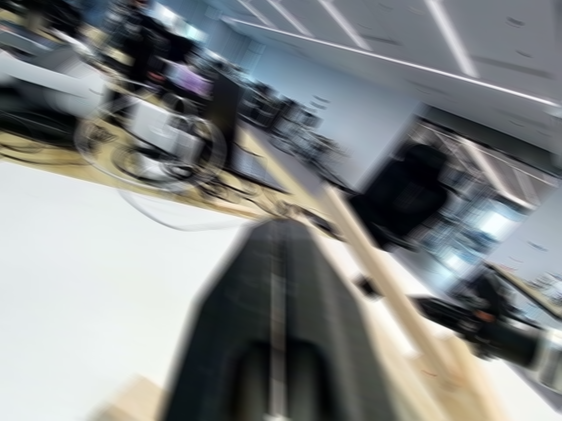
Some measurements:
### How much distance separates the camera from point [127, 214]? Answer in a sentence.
It's about 0.389 m away.

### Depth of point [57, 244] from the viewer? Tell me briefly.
About 0.287 m from the camera.

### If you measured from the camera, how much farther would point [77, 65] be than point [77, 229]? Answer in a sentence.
That's about 0.142 m.

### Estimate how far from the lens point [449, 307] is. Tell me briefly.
About 0.365 m from the camera.

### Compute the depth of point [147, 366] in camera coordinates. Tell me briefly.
0.236 m from the camera.

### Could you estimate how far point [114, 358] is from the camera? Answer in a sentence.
The camera is 0.227 m from point [114, 358].

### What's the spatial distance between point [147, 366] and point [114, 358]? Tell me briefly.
Somewhere around 0.028 m.

